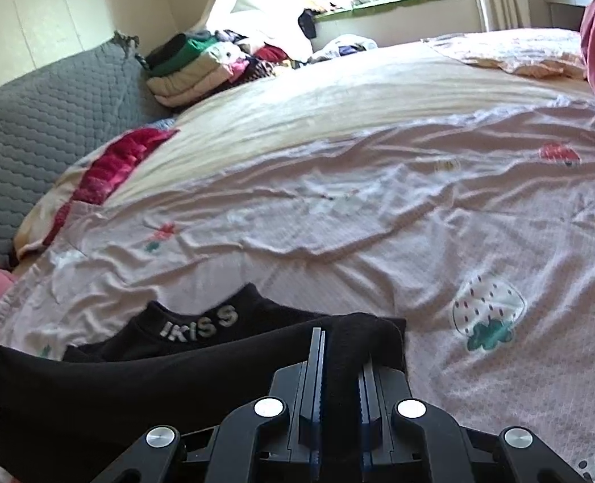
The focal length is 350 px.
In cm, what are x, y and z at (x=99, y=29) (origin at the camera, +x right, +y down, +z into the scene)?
(-126.2, -129.5, 159.9)

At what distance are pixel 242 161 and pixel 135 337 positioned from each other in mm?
428

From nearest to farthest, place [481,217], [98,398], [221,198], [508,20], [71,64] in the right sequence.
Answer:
[98,398] < [481,217] < [221,198] < [71,64] < [508,20]

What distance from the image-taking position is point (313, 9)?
7.553 ft

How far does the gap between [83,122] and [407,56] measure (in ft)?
4.427

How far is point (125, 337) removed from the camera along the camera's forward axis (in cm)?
35.2

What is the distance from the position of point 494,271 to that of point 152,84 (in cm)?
200.3

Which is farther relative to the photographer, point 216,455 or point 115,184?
point 115,184

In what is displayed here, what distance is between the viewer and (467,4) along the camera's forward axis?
196.2 centimetres

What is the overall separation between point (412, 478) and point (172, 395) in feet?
0.501

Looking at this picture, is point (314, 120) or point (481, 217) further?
point (314, 120)

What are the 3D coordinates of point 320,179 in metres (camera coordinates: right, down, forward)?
(0.032, -0.088, 0.494)

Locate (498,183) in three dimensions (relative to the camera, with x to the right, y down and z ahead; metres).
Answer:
(0.222, -0.067, 0.340)

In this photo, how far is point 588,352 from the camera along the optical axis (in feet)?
0.536

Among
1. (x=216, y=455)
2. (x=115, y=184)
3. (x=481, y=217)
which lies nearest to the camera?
(x=216, y=455)

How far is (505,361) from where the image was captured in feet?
0.630

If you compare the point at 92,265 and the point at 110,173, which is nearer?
the point at 92,265

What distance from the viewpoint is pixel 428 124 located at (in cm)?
48.6

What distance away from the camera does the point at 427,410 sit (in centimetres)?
7.1

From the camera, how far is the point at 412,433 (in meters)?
0.067

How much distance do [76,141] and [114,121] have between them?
10.54 inches

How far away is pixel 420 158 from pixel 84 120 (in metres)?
1.459

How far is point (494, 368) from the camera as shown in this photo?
19.2cm
